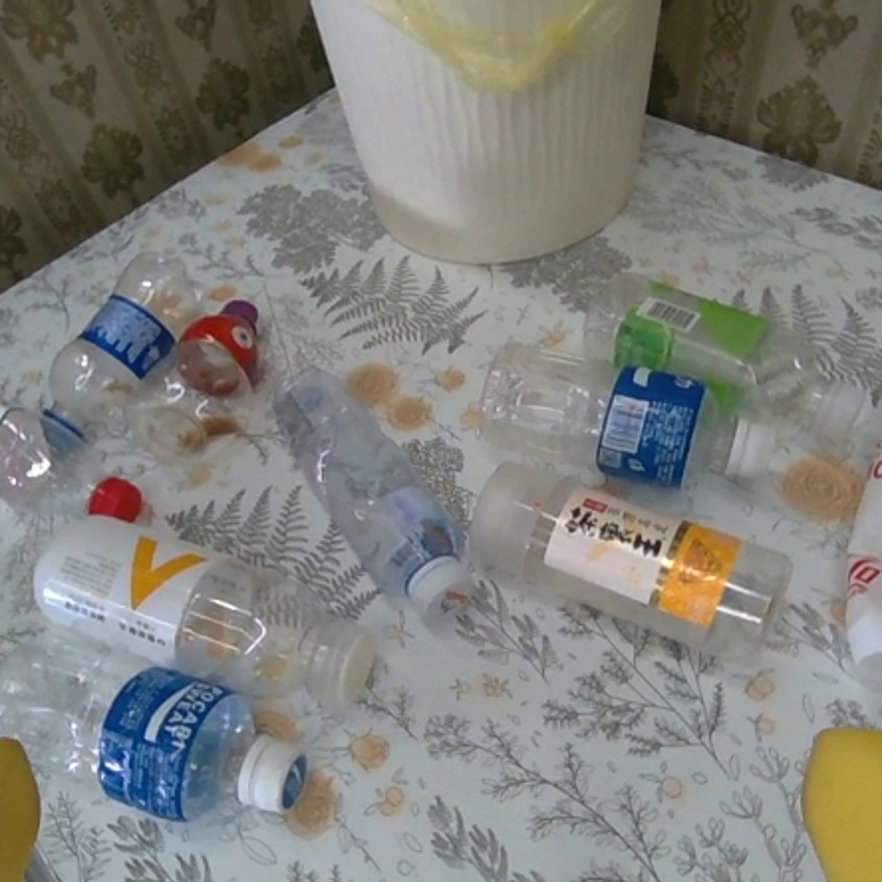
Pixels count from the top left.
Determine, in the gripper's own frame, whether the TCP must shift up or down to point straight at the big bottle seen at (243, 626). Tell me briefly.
You'd move down.
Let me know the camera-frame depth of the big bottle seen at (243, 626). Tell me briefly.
It's 386 millimetres away.
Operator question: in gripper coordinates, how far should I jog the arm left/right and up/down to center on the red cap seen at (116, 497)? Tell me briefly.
Move the gripper 181 millimetres left and 143 millimetres down.
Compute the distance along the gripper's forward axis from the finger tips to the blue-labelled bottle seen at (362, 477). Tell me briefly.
About 326 millimetres, forward only.
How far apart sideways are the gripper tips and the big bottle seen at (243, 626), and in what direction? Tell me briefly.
Close to 83 millimetres left.
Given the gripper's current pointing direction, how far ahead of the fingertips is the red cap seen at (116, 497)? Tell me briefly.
It's 361 millimetres.
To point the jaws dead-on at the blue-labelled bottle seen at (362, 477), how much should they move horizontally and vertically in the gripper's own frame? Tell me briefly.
You'd move 26 millimetres left and 114 millimetres down.
